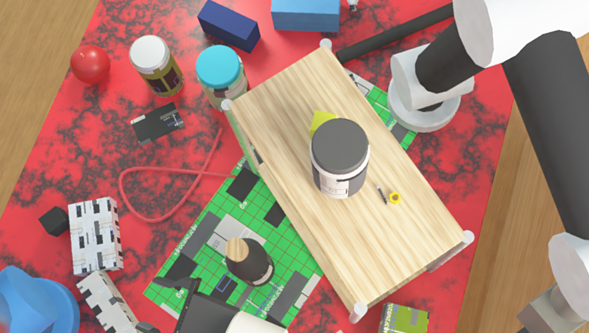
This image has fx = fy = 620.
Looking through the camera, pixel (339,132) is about 653 millimetres away.
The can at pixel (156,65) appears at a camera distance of 1030 millimetres.
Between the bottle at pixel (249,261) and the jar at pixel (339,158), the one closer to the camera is the jar.
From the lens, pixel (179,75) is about 1119 millimetres away.
